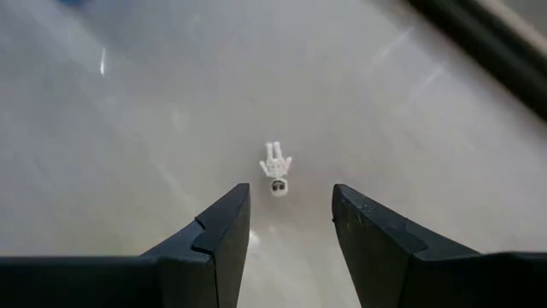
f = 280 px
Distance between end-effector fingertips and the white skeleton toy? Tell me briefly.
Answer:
The white skeleton toy is 78 mm away.
